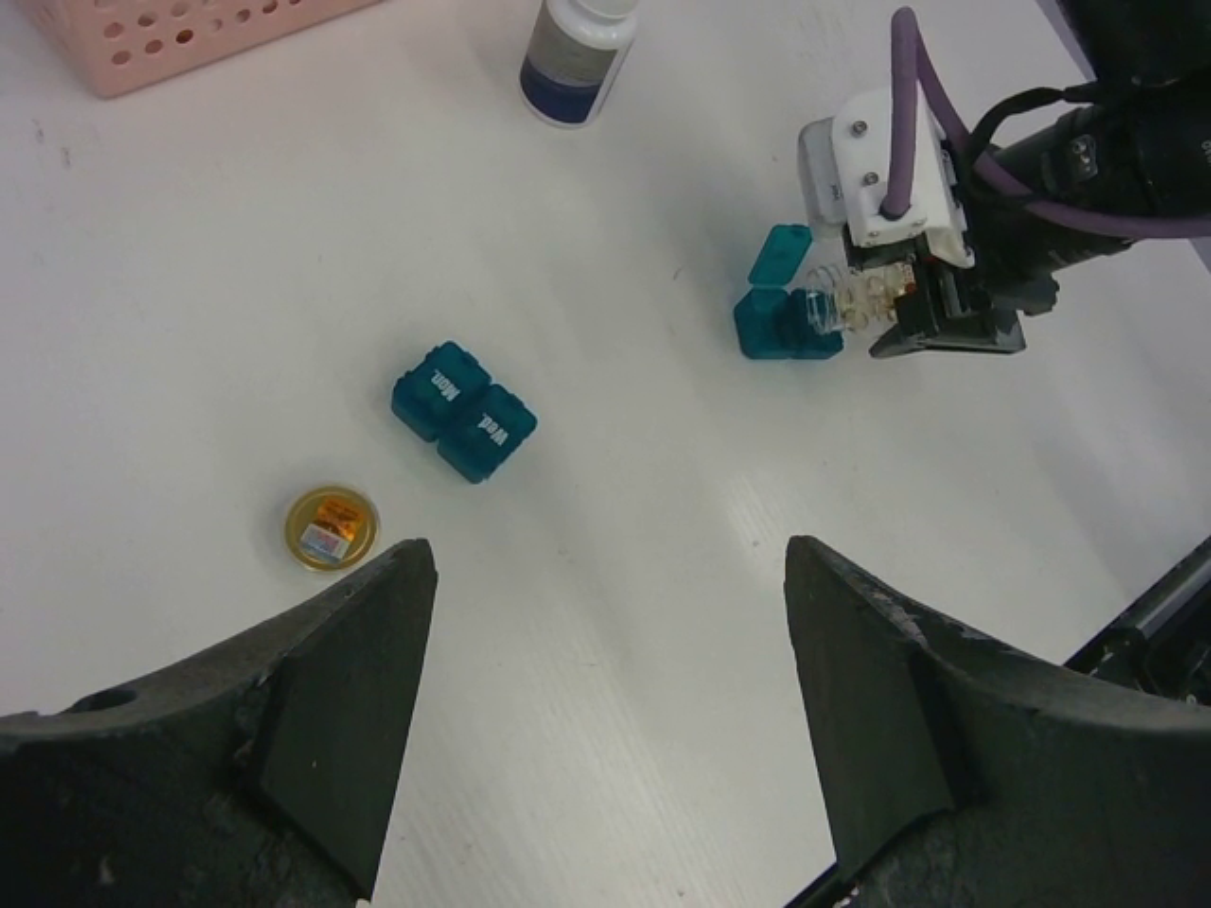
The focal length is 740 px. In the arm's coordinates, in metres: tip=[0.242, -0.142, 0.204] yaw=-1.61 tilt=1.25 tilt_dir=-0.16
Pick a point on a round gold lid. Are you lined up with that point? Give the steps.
Round gold lid: pixel (333, 519)
Where the gripper would land if lowered straight down: (462, 643)
Error right in the picture ~ -0.058 m
Error up in the picture ~ 0.047 m
Picture right, in the arm's axes = (cos(yaw), sin(yaw)) = (cos(-1.61), sin(-1.61)) = (-0.039, -0.999)
Picture up, in the arm's axes = (-sin(yaw), cos(yaw)) = (0.999, -0.039)
Move = error right * picture right + error up * picture up = -0.058 * (-0.039, -0.999) + 0.047 * (0.999, -0.039) = (0.049, 0.056) m
New position = tip + move = (0.242, -0.142) + (0.049, 0.056) = (0.291, -0.086) m
Distance to move = sqrt(0.049**2 + 0.056**2) = 0.074 m
Lined up (within 0.02 m)? 0.074 >= 0.02, so no
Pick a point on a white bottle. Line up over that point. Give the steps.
White bottle: pixel (581, 38)
Where the gripper would land if lowered straight down: (462, 643)
Error right in the picture ~ 0.031 m
Error up in the picture ~ 0.289 m
Picture right, in the arm's axes = (cos(yaw), sin(yaw)) = (cos(-1.61), sin(-1.61)) = (-0.039, -0.999)
Picture up, in the arm's axes = (-sin(yaw), cos(yaw)) = (0.999, -0.039)
Move = error right * picture right + error up * picture up = 0.031 * (-0.039, -0.999) + 0.289 * (0.999, -0.039) = (0.288, -0.042) m
New position = tip + move = (0.242, -0.142) + (0.288, -0.042) = (0.530, -0.184) m
Distance to move = sqrt(0.288**2 + (-0.042)**2) = 0.291 m
Lined up to begin with (within 0.02 m)? 0.291 >= 0.02, so no
